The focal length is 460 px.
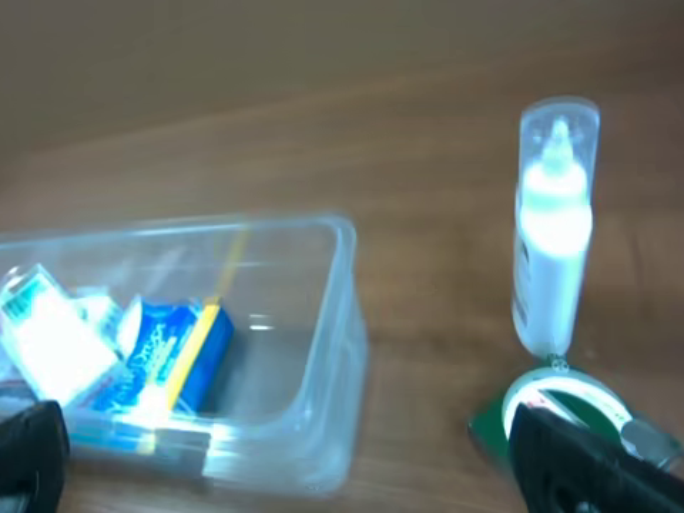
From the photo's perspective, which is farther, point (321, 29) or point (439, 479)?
point (321, 29)

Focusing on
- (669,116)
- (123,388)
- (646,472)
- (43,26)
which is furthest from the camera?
(43,26)

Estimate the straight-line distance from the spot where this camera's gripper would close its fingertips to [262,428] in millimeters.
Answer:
102

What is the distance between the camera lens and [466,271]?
1.102 ft

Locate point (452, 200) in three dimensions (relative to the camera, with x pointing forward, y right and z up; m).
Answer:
(0.393, 0.090, 0.047)

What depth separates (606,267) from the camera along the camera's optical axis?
1.015 ft

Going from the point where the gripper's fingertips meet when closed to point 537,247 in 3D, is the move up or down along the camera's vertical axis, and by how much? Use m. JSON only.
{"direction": "up", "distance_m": 0.039}

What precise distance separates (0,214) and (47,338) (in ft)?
1.462

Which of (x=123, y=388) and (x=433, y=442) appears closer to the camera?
(x=433, y=442)

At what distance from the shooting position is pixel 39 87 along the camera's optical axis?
652 millimetres

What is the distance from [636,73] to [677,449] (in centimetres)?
37.1

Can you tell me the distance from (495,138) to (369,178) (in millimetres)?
118

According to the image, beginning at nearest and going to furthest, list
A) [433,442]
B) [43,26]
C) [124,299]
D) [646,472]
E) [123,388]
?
[646,472], [433,442], [123,388], [124,299], [43,26]

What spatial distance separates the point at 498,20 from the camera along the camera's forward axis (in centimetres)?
51.2

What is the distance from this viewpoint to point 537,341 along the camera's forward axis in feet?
0.869

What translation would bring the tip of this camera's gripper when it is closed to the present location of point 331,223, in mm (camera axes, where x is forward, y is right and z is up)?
(163, 2, 53)

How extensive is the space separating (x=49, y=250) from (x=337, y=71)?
0.396 metres

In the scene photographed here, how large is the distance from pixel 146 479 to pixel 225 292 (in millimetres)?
132

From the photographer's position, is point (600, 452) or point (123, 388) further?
point (123, 388)

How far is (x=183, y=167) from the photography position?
1.841ft

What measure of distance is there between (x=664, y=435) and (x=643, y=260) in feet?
0.438

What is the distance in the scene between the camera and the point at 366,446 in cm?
26.3

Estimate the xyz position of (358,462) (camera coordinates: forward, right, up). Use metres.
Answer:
(0.258, 0.009, -0.114)

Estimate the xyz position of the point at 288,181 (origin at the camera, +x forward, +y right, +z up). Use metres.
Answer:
(0.477, -0.056, 0.078)

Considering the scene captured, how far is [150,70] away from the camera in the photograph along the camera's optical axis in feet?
1.996

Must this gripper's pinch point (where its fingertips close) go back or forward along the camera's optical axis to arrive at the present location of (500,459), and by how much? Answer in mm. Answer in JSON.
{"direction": "forward", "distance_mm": 129}

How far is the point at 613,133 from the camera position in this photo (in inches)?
15.66
